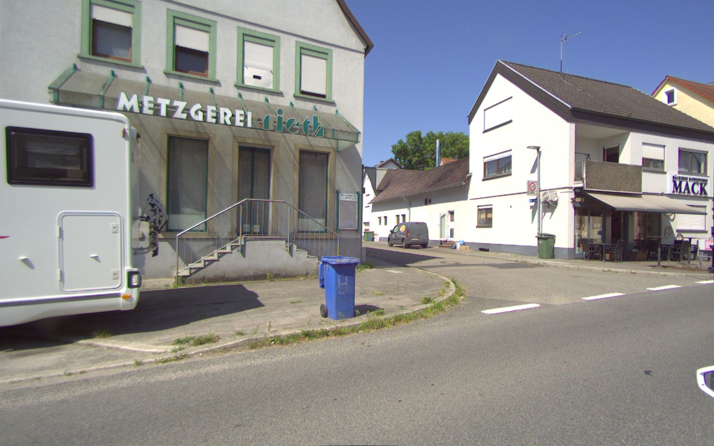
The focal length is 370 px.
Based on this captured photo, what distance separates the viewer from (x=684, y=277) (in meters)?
11.1

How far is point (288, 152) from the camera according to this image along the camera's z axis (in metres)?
10.6

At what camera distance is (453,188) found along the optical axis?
81.4 ft

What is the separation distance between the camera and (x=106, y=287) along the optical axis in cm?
463

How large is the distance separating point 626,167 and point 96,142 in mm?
19918

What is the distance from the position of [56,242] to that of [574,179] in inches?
701

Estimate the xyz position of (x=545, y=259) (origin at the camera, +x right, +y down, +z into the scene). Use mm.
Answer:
(7554, 1321, 14886)

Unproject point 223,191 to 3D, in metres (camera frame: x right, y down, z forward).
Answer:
(-3.63, -0.88, 9.78)

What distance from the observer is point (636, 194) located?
56.4 feet

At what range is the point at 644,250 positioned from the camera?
18.0 meters

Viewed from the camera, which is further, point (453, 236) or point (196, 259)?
point (453, 236)

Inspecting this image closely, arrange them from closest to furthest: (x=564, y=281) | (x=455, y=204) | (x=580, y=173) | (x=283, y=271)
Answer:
(x=283, y=271)
(x=564, y=281)
(x=580, y=173)
(x=455, y=204)

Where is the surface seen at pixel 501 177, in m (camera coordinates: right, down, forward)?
(7.83, -2.56, 20.26)

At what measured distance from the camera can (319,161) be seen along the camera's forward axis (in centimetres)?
1156

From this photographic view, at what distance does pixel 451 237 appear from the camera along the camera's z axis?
24.8 m

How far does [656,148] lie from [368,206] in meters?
27.5

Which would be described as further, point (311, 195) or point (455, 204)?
point (455, 204)

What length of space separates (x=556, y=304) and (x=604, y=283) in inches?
147

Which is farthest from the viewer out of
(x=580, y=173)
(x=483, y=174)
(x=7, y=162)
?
(x=483, y=174)

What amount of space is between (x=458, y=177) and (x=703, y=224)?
1309cm

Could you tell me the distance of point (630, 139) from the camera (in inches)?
697

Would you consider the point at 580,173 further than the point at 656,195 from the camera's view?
No

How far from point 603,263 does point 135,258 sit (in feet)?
49.2
